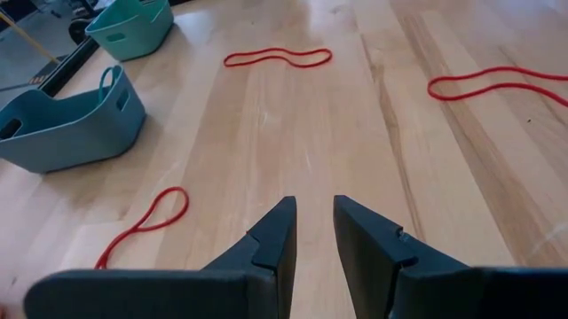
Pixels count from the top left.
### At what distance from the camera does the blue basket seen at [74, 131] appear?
The depth is 10.7 in.

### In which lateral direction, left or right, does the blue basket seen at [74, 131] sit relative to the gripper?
That's left.

